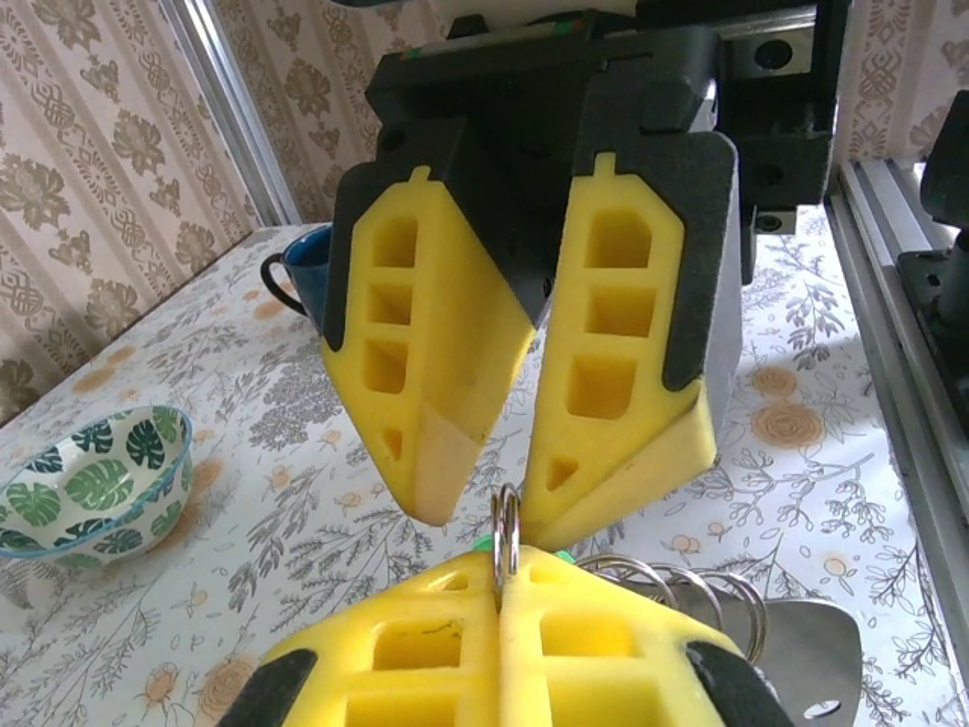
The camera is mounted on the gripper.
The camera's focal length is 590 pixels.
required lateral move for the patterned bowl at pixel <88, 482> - left
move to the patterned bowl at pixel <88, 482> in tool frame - 27.8 cm left; 17.6 cm down; 25.5 cm forward
